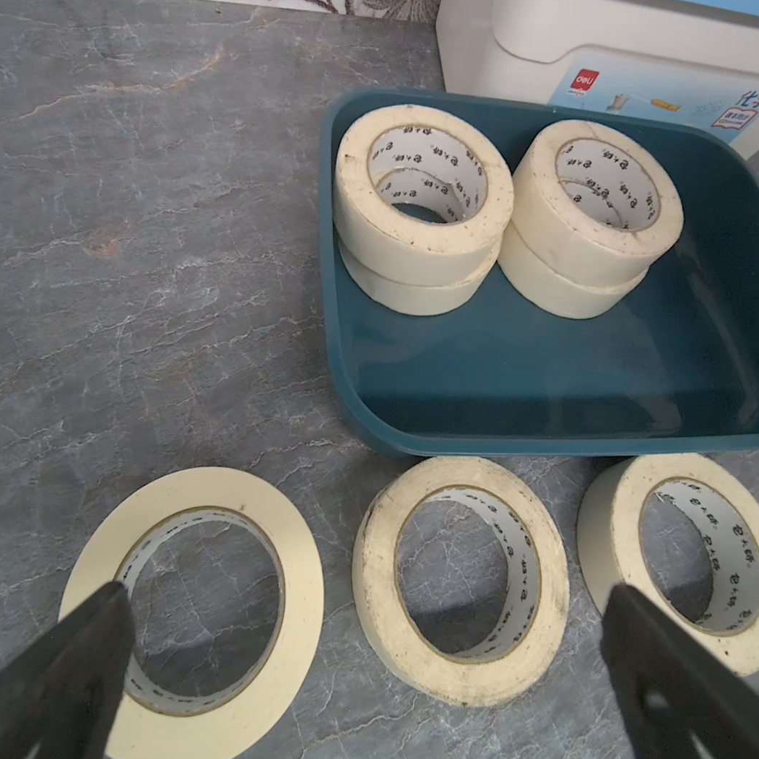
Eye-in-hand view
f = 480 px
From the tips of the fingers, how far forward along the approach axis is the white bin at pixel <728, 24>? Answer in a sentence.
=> Along the tool axis, the white bin at pixel <728, 24> sits beyond the tool tip by 30.9 cm.
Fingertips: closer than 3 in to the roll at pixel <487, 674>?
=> No
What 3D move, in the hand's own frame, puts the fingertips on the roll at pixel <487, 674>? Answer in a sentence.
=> Using the gripper's own axes, the move from the fingertips to the roll at pixel <487, 674> is 6.0 cm to the right, 15.3 cm down and 7.6 cm forward.
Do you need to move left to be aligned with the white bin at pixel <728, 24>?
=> No
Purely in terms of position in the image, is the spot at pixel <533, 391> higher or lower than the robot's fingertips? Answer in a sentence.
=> In the image, the spot at pixel <533, 391> appears higher than the robot's fingertips.
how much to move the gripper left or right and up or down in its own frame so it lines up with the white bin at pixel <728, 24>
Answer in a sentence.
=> The in-plane displacement from the gripper axis to the white bin at pixel <728, 24> amounts to 24.2 cm to the right and 11.7 cm up.
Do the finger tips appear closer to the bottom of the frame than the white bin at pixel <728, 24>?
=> Yes.
